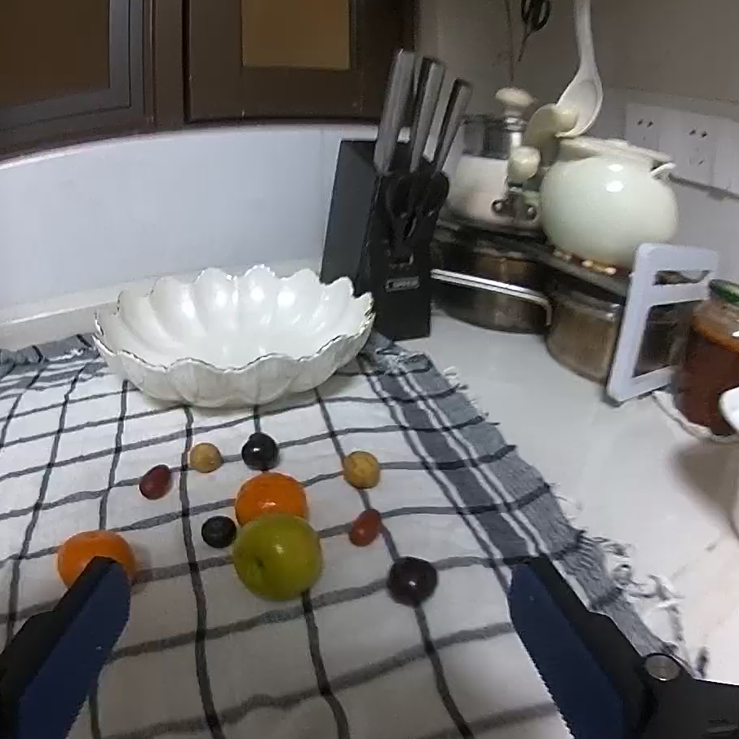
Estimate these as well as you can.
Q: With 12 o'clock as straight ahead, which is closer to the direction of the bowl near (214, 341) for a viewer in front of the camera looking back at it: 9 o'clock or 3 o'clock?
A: 3 o'clock
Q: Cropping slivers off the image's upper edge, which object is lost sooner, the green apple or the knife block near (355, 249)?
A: The knife block
